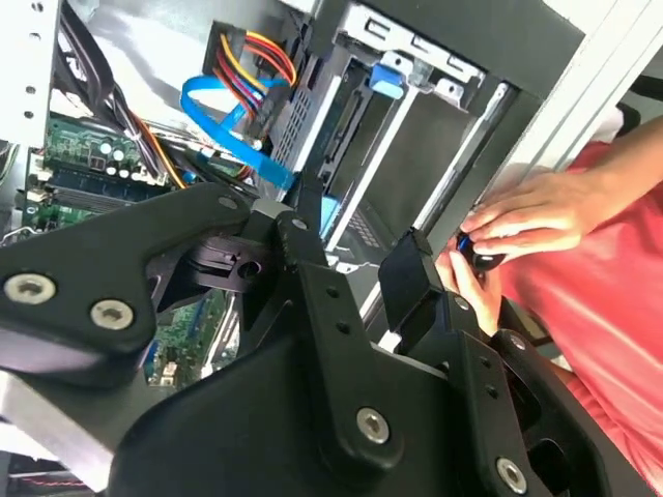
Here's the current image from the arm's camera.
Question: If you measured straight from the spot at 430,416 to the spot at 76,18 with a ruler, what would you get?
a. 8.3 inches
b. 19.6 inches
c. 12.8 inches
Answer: a. 8.3 inches

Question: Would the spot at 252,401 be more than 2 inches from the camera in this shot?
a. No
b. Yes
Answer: b. Yes

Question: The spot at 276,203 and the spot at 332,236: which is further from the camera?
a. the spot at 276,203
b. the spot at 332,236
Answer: b. the spot at 332,236

